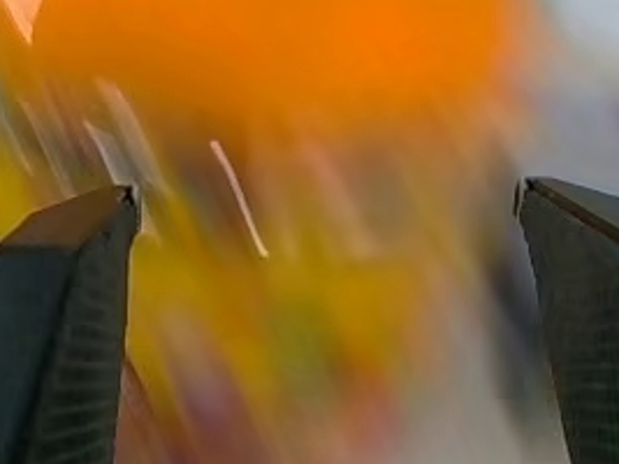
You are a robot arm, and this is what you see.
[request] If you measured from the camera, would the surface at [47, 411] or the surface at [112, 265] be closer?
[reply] surface at [47, 411]
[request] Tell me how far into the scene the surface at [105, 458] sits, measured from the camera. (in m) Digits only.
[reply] 0.085
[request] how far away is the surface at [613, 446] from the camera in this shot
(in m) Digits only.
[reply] 0.082
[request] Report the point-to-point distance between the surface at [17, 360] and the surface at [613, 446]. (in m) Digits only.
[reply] 0.051
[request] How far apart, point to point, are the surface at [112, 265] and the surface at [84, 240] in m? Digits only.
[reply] 0.008
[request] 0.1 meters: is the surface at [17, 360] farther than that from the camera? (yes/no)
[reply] No
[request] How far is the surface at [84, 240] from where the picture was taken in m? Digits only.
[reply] 0.079
